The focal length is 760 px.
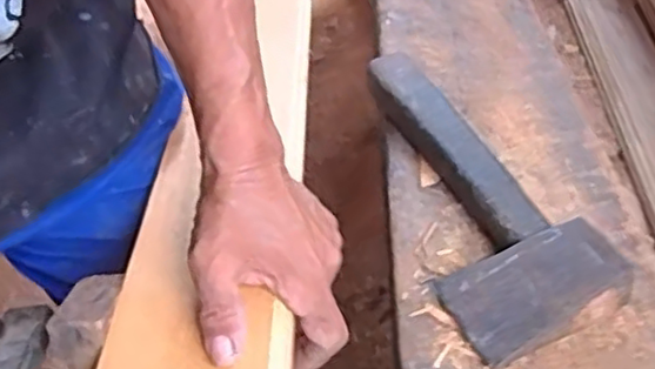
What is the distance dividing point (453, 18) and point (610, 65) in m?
0.254

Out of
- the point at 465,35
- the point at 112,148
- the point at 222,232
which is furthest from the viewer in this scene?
the point at 465,35

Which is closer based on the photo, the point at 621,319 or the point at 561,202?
the point at 621,319

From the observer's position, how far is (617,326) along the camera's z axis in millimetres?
474

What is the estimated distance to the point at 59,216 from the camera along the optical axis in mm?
545

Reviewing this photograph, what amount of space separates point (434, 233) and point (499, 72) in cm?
25.3

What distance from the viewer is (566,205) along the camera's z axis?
1.888 feet

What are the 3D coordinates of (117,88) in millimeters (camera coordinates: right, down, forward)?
(-151, -69, 547)

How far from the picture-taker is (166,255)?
19.22 inches

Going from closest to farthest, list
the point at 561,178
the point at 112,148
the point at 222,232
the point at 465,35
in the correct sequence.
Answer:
the point at 222,232
the point at 112,148
the point at 561,178
the point at 465,35

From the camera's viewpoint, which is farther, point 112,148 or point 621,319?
point 112,148

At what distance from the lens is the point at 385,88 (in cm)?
66.4

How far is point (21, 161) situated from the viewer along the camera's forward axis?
19.35 inches

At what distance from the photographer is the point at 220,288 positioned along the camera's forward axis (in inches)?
16.85

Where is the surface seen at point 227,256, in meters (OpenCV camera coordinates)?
(-0.057, 0.041, 0.437)

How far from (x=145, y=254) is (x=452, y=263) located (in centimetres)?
20.5

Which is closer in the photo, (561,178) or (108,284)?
(108,284)

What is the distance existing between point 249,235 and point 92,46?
186 mm

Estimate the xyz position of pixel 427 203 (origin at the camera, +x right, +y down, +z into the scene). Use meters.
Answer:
(0.076, 0.015, 0.581)

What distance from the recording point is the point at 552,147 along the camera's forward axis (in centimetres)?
63.1

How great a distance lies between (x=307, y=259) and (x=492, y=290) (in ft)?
0.398

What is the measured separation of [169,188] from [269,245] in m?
0.131

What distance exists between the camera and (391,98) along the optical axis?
2.162ft
